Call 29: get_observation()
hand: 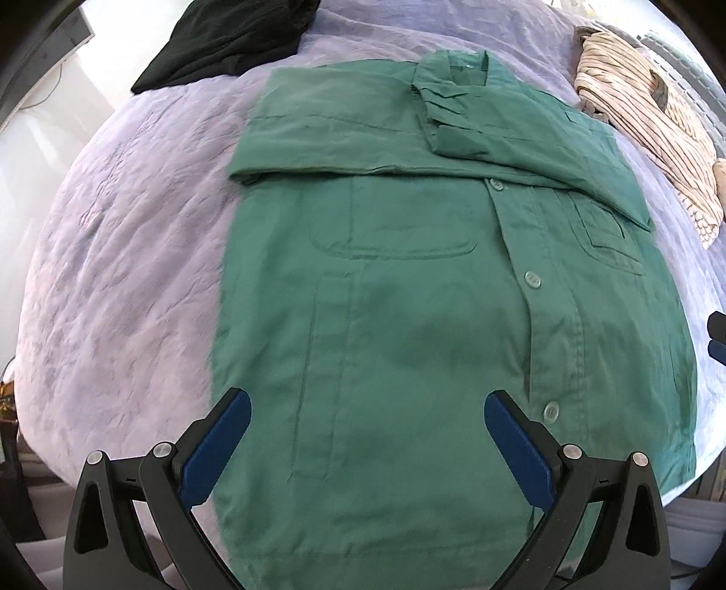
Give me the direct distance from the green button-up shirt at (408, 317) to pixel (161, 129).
Approximately 56.4 cm

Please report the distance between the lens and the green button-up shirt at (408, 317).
Approximately 20.0 cm

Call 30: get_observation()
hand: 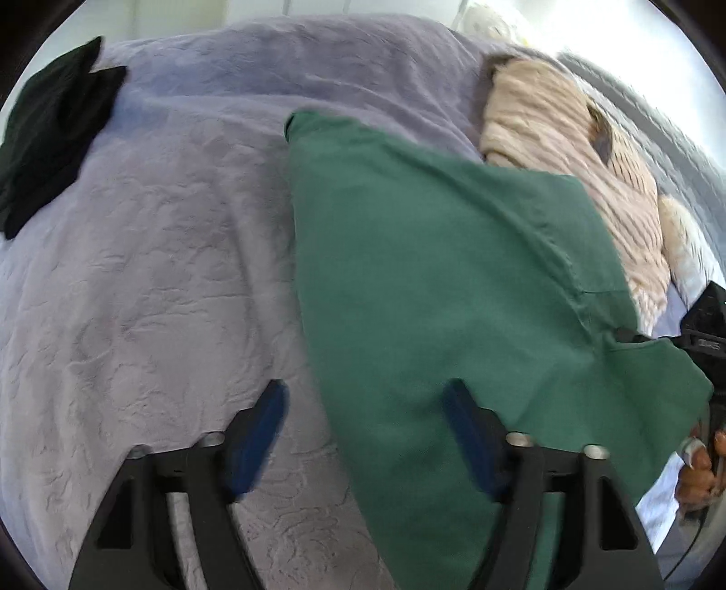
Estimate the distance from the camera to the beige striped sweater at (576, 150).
Approximately 31.7 cm

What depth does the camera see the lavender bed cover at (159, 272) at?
Approximately 16.9 cm

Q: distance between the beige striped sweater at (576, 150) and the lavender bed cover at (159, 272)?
Approximately 59.5 cm

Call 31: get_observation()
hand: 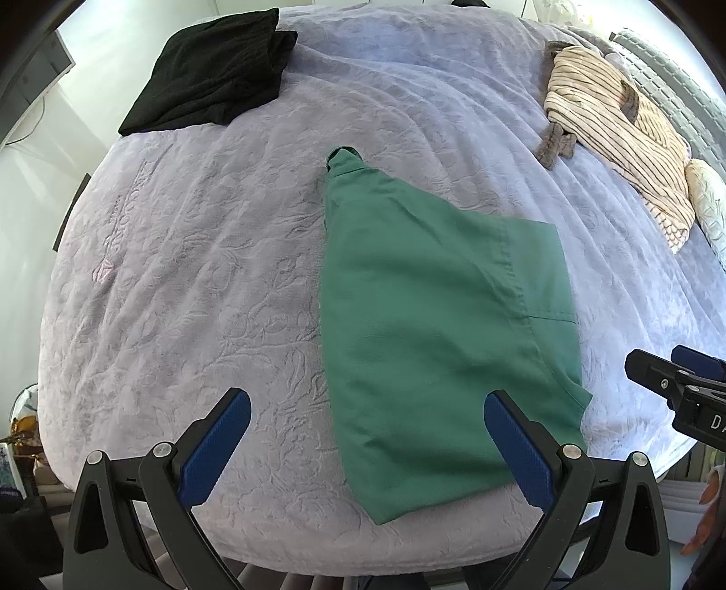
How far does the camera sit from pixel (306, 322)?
Approximately 25.4 cm

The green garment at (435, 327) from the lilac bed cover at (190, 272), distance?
Approximately 26.1 cm

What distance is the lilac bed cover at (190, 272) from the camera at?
Approximately 27.3 cm

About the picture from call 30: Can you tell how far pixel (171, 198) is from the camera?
Approximately 21.4 cm

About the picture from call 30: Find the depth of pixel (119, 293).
Approximately 15.5 cm

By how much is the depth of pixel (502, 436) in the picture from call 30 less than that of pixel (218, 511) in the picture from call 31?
11.4 cm

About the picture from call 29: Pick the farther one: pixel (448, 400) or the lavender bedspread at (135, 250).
The lavender bedspread at (135, 250)

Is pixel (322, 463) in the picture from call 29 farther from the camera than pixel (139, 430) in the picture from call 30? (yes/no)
Yes

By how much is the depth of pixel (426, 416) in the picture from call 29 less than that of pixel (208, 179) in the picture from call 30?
4.8 cm

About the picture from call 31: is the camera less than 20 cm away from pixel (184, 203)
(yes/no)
No

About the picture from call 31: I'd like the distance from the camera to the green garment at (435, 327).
Approximately 21.6 cm

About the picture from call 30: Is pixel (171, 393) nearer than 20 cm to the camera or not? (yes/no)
Yes

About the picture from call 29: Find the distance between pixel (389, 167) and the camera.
Approximately 25.0 cm

